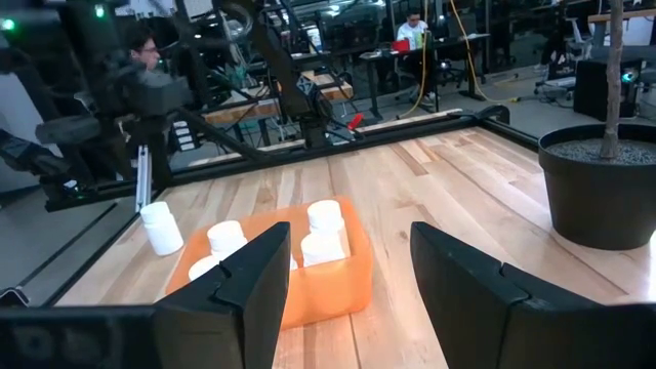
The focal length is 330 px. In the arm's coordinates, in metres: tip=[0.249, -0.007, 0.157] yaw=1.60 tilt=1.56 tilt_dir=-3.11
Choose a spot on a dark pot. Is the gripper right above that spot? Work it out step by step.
Dark pot: at (602, 194)
Where the gripper would land: below the picture
Gap right in the picture ≈ 0.217 m
Gap up in the picture ≈ 0.176 m
Picture right, in the arm's axes = (cos(yaw), sin(yaw)) = (cos(1.60), sin(1.60)) = (-0.029, 1.000)
Picture up, in the arm's axes = (-sin(yaw), cos(yaw)) = (-1.000, -0.029)
Move = gap right · picture right + gap up · picture up = 0.217 · (-0.029, 1.000) + 0.176 · (-1.000, -0.029) = (-0.182, 0.212) m
Target = tip + move = (0.249, -0.007) + (-0.182, 0.212) = (0.067, 0.205) m
Length of the move = √((-0.182)² + 0.212²) = 0.279 m
Lined up (within 0.02 m)? 0.279 ≥ 0.02, so no
